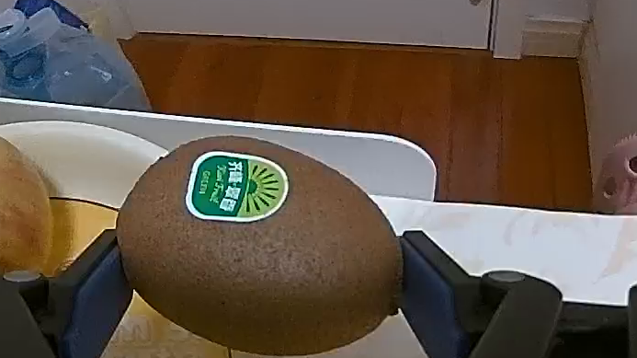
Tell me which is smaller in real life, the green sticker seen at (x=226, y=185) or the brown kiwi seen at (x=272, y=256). The green sticker.
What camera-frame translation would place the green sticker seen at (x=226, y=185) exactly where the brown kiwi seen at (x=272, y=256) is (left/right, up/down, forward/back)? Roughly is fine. Right: 8 millimetres, then down: 11 millimetres, then back: 10 millimetres.
